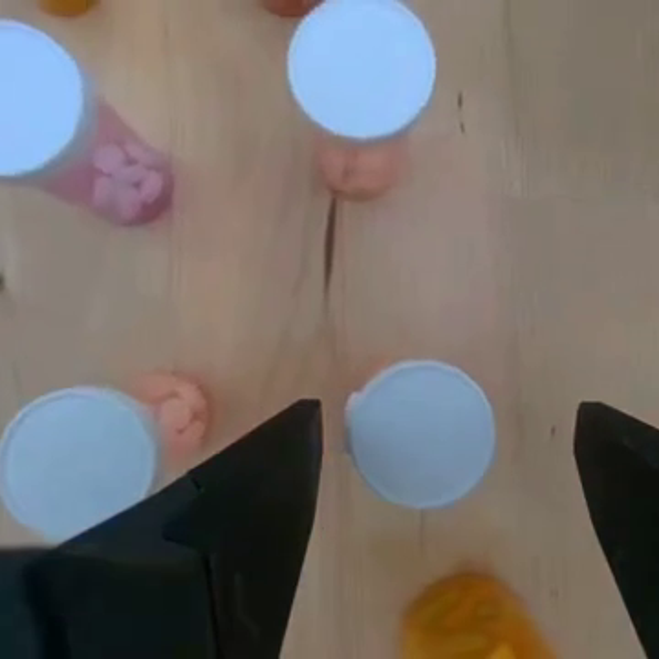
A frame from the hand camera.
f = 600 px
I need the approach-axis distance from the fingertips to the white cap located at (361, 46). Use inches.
0.6 inches.
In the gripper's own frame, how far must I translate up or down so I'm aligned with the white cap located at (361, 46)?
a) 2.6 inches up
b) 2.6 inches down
a
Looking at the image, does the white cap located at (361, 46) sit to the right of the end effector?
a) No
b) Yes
a
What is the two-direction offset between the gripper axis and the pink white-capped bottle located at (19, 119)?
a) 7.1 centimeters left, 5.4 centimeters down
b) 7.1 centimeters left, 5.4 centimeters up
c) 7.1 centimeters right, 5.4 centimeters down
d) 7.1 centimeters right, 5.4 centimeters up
b
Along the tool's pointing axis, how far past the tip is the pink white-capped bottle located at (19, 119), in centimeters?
0.5 centimeters.
